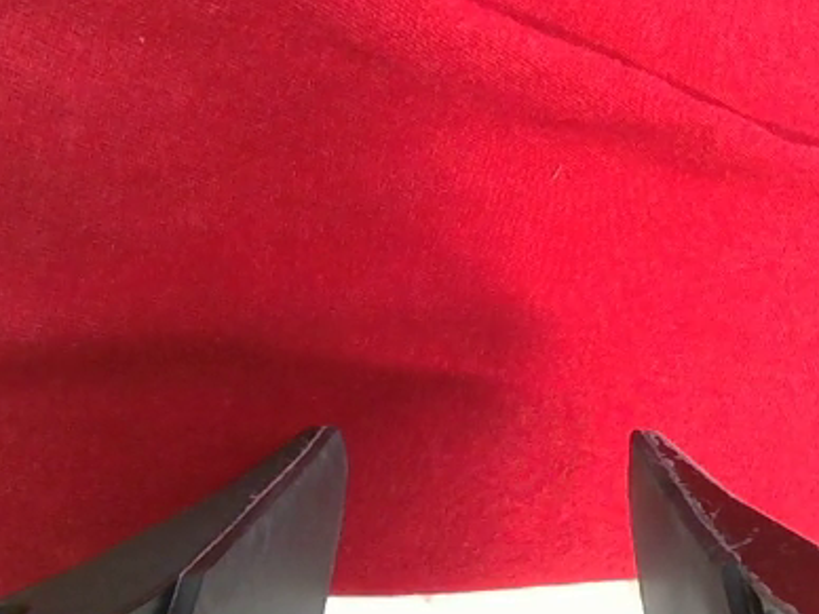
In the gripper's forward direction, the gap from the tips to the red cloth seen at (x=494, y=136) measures 1.9 inches.
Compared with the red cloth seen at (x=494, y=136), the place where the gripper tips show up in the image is lower.
